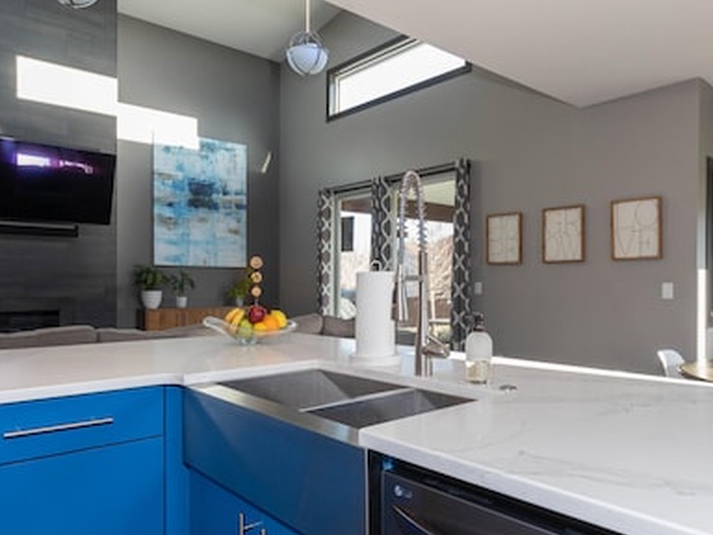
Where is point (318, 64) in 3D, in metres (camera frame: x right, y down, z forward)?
(-0.29, -1.54, 4.56)

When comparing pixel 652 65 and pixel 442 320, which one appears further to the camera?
pixel 442 320

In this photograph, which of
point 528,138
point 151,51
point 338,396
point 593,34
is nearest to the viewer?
point 338,396

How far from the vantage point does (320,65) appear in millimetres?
4580

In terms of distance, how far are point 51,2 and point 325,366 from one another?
215 inches

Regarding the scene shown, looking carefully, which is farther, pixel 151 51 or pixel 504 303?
pixel 151 51

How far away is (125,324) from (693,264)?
538 centimetres

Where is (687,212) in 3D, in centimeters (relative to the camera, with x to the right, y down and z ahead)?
(232, -38, 405)

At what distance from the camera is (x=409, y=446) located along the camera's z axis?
0.90m

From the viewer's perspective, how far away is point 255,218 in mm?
7377

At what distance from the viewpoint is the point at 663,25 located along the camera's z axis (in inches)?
130

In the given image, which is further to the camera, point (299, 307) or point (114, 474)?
point (299, 307)

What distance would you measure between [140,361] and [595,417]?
4.51 feet

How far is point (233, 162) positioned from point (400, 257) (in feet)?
19.2

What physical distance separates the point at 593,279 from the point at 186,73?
5.02 metres

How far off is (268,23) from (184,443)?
615 centimetres

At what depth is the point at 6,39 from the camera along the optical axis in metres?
5.40

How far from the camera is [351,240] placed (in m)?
6.82

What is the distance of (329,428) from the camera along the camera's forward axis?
1.09 meters

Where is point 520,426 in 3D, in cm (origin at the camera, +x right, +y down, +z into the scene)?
(30, 29, 102)

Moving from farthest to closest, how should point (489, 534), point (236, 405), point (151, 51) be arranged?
1. point (151, 51)
2. point (236, 405)
3. point (489, 534)

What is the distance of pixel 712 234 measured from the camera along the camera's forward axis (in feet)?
14.4

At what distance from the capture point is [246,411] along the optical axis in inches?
52.3
